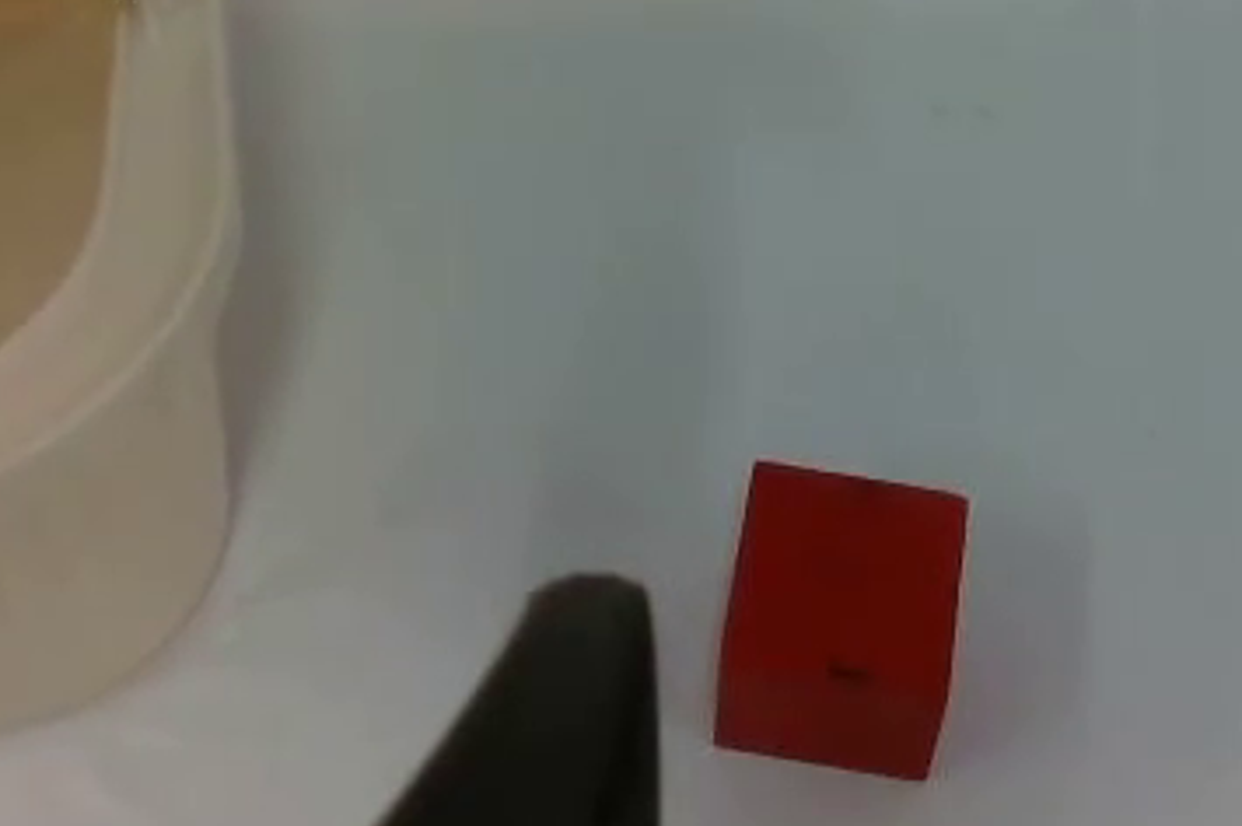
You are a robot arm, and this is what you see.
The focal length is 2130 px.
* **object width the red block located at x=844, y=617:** 50 millimeters
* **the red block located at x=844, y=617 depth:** 463 millimeters
